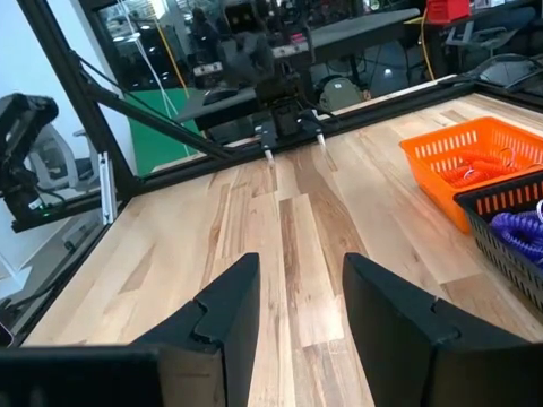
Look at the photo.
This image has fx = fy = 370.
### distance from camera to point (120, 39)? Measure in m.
It's 2.918 m away.

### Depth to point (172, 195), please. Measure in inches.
27.9 in or so.

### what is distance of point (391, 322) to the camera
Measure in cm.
I'd estimate 7.4 cm.

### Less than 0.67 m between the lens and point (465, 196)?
Yes.

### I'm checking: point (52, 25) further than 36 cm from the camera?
Yes.

